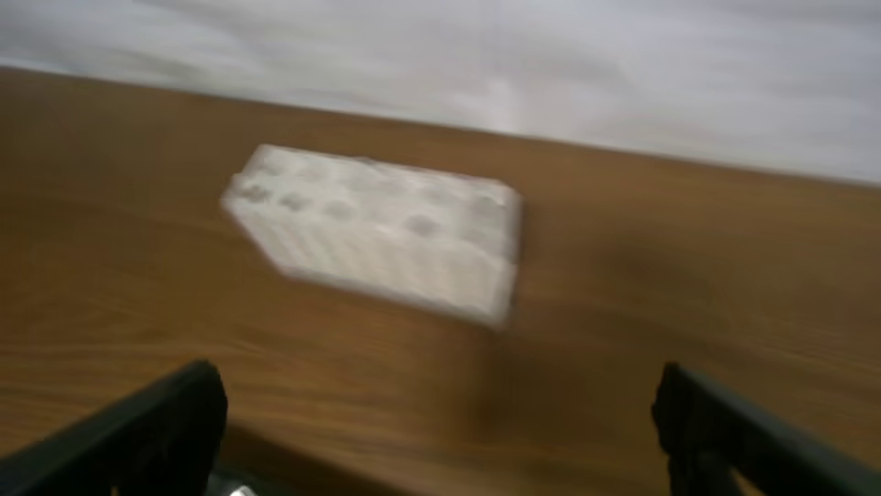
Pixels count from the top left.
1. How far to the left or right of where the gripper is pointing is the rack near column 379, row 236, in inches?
left: 1.5 in
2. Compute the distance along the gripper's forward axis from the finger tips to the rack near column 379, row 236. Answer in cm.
16.6 cm
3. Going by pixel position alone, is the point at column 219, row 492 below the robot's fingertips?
yes
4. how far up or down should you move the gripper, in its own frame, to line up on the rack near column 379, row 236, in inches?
down: 1.7 in
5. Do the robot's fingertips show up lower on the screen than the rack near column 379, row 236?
yes
